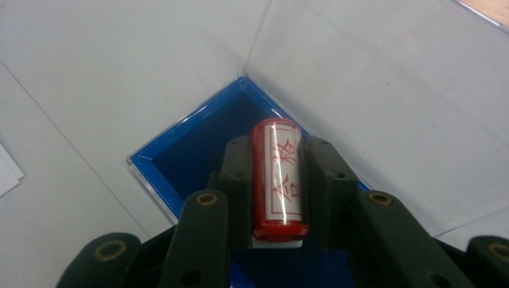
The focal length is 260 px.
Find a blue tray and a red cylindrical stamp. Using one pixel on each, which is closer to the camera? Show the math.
Blue tray: pixel (174, 163), depth: about 13.9 cm
Red cylindrical stamp: pixel (276, 135), depth: about 9.2 cm
Depths: 9.2 < 13.9
Answer: red cylindrical stamp
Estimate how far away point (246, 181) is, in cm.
7.4
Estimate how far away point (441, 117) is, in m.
0.175
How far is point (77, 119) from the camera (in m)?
0.163
